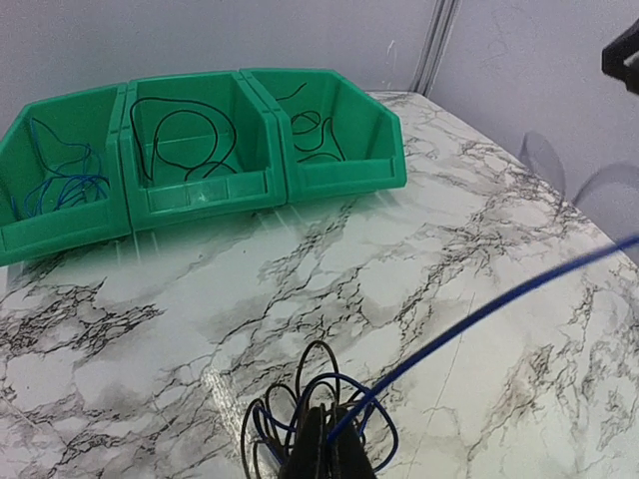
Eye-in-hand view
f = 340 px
What's the distance to the spot at pixel [530, 117] from the camera position in cm? 49.4
How much distance separates the camera from the spot at pixel [491, 188] in cm? 39.9
The spot at pixel [530, 117] is how far from the spot at pixel [565, 243] in cm? 27.9
Camera-to-spot at pixel [168, 202] range in cm? 22.1
Can you tell how much farther the camera is from the spot at pixel [327, 23] than from the spot at pixel [565, 243] in cm? 12.6
How far are the spot at pixel [441, 89] and the spot at pixel [491, 188] from each other in cm? 35.5
How much further from the camera does the spot at pixel [441, 89] appear to be than the spot at pixel [220, 419] in cm? 47.5
Based on this photo, what's the distance between the spot at pixel [220, 419] and the spot at pixel [168, 202] in cm? 15.0
